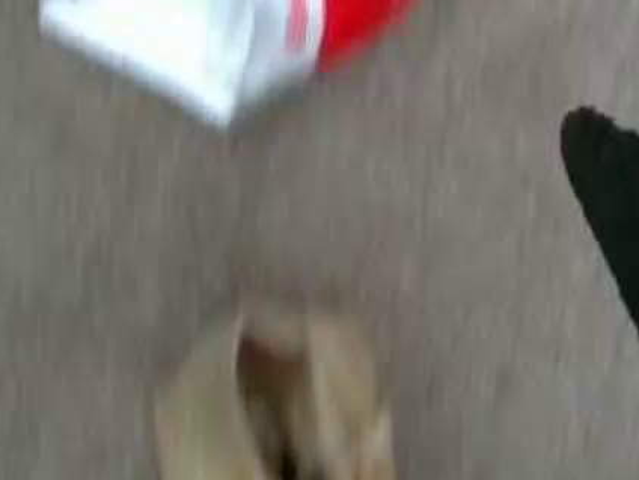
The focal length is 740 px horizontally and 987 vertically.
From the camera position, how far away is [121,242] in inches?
8.91

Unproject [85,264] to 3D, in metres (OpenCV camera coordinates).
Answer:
(-0.074, 0.006, 0.224)

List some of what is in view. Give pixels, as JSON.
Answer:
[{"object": "tan crumpled scrap", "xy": [282, 467]}]

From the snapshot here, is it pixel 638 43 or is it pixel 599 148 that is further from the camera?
pixel 638 43

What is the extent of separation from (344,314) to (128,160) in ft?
0.26

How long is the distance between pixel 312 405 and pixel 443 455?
80mm

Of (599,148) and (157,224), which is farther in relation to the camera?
(157,224)

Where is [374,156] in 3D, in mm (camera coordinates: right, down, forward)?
(17, -21, 243)

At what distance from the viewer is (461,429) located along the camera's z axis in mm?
244

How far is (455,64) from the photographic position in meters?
0.25

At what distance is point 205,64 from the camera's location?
0.743 feet

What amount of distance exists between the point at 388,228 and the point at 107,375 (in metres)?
0.10

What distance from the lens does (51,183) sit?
0.22 meters

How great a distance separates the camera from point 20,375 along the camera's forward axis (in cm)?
21.8

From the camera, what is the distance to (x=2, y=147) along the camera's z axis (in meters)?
0.22

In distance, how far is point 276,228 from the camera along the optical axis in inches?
9.27

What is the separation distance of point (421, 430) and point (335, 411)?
69mm
